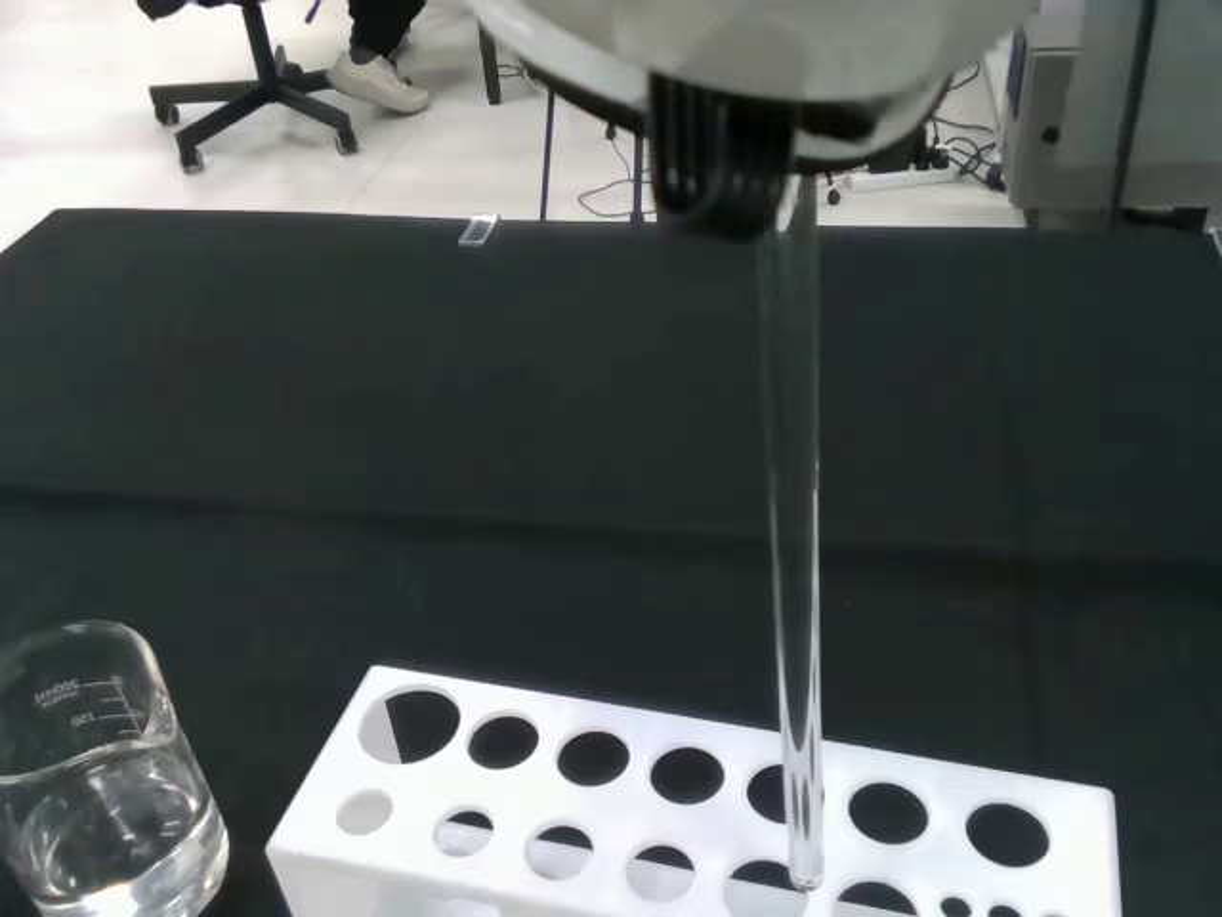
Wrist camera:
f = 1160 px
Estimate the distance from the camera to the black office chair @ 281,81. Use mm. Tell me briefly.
Depth: 3027 mm.
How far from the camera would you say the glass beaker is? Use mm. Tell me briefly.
Approximately 378 mm.
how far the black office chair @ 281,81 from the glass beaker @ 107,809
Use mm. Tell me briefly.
Somewhere around 2948 mm.
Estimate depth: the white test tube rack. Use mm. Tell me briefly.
336 mm or so.
